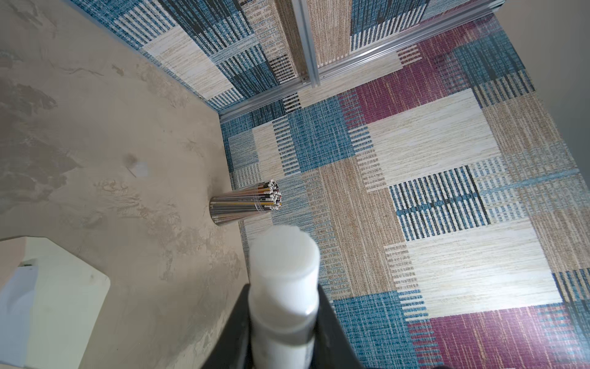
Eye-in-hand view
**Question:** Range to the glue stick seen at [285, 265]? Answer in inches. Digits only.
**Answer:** 2.5

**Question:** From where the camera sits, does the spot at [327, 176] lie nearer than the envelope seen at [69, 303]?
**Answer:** no

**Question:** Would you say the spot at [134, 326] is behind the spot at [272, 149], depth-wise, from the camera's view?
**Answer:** no

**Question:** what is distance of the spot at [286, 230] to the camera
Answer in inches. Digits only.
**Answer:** 2.9

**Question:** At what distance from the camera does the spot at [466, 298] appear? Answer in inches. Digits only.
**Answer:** 22.1

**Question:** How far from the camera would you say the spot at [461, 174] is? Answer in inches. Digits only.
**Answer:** 23.4

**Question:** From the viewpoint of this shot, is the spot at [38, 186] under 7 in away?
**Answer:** no

